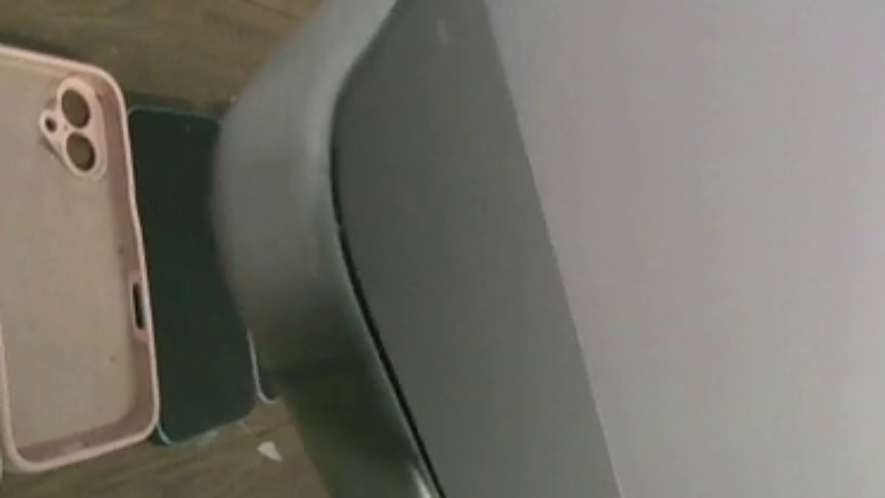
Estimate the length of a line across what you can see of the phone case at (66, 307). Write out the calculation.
True size ≈ 15.3 cm
Edge pixels: (30, 53), (88, 457)
Size in the image = √((88 − 30)² + (457 − 53)²) = 408 px
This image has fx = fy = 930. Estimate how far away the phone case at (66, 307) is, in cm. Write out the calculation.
Distance from the camera = focal length × true size ÷ size in the image = 930 × 15.3 ÷ 408 = 34.9 cm
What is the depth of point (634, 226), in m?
0.91
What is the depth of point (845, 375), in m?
0.86
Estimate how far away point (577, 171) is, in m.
0.92
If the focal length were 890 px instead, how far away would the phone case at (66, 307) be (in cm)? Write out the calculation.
Distance from the camera = focal length × true size ÷ size in the image = 890 × 15.3 ÷ 408 = 33.4 cm
